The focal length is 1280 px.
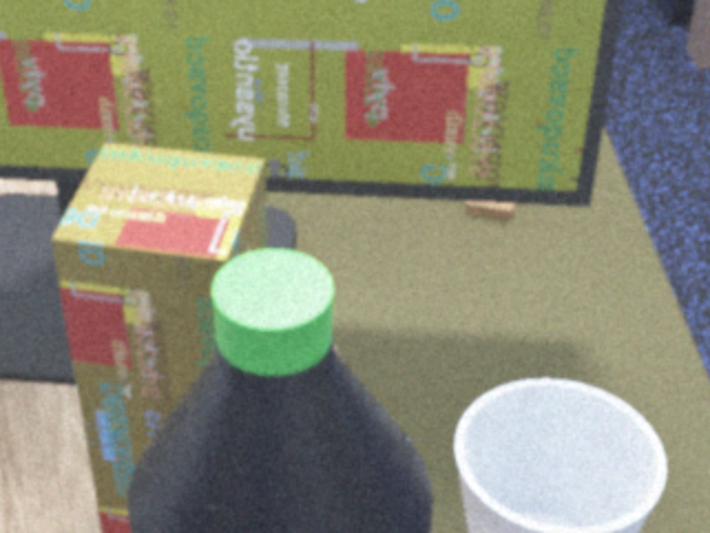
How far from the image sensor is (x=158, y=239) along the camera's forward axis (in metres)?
0.505

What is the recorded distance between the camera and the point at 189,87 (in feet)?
2.234

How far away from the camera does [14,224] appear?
82.0 centimetres

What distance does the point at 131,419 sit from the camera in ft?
1.859

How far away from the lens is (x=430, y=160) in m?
0.703

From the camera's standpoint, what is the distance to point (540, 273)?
0.807 m

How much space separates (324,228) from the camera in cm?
83.8

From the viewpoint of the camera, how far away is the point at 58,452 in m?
0.685
